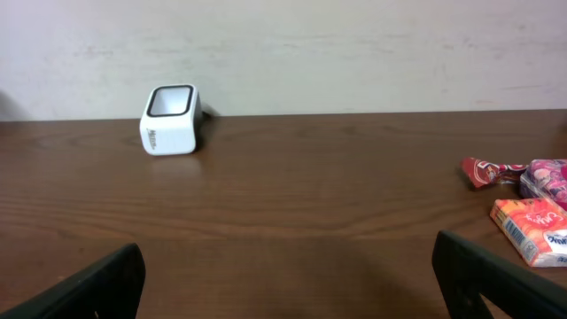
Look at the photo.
[request] How far am I from the small orange packet, measured at the fingertips? (Unit: centimetres) Answer in a sentence.
[reply] It's 32.2 centimetres.
